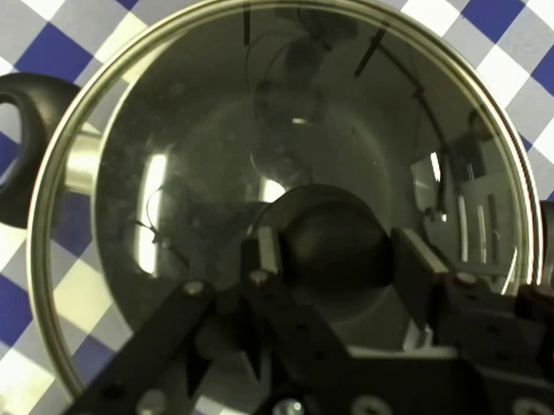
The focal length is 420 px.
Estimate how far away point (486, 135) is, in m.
0.232
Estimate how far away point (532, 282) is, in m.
0.220
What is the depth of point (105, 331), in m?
0.338
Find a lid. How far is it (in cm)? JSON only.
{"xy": [199, 151], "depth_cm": 23.7}
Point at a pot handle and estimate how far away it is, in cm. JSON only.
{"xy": [40, 94], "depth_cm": 22.3}
